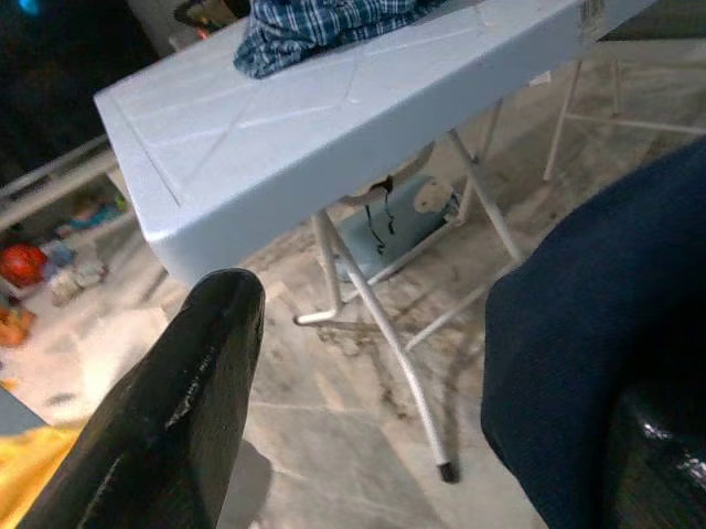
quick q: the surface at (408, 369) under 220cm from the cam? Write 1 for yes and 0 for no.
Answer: 1
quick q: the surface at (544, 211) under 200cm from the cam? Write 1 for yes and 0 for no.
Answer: 1
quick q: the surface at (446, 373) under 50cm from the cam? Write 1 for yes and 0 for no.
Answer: 0
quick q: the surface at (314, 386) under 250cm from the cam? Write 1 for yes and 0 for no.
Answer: 1
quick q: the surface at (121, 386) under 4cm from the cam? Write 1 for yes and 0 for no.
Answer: 0
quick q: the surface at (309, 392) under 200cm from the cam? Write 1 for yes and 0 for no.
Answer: 1
